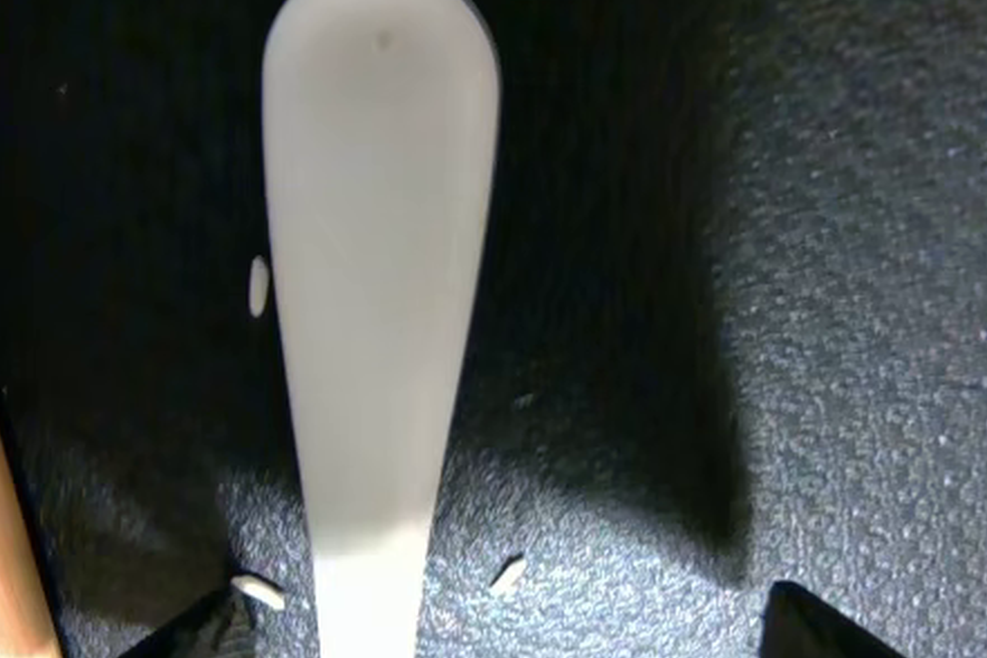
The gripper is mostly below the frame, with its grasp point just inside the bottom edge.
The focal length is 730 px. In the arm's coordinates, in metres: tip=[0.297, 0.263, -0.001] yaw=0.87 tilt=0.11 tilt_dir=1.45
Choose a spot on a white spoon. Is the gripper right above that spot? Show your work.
White spoon: pixel (377, 74)
Where the gripper would land: (502, 614)
Offset right in the picture ~ -0.014 m
Offset up in the picture ~ 0.069 m
Picture right, in the arm's axes = (cos(yaw), sin(yaw)) = (cos(0.87), sin(0.87)) = (0.645, 0.764)
Picture up, in the arm's axes = (-sin(yaw), cos(yaw)) = (-0.764, 0.645)
Move = offset right * picture right + offset up * picture up = -0.014 * (0.645, 0.764) + 0.069 * (-0.764, 0.645) = (-0.062, 0.034) m
New position = tip + move = (0.297, 0.263) + (-0.062, 0.034) = (0.235, 0.297) m
Distance to move = sqrt((-0.062)**2 + 0.034**2) = 0.071 m
Lined up (within 0.02 m)? 0.071 >= 0.02, so no
